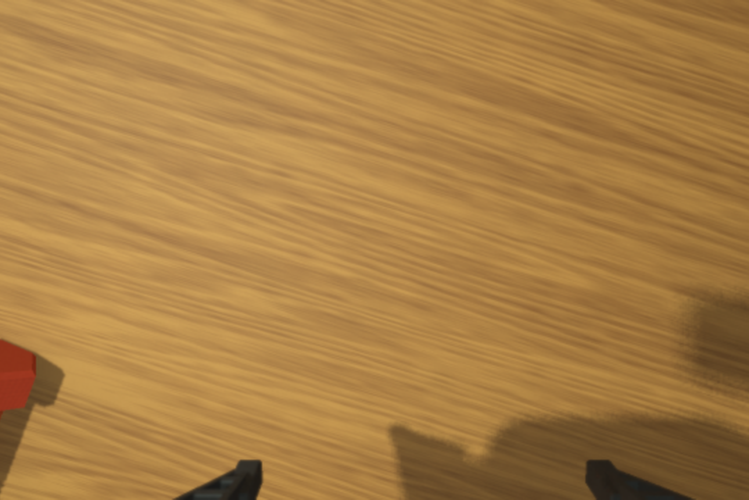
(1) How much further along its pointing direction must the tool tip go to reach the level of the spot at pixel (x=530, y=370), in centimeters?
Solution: 10.0
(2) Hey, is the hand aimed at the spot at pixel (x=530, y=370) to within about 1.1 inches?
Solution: No.
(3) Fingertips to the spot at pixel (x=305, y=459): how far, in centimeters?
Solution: 11.6
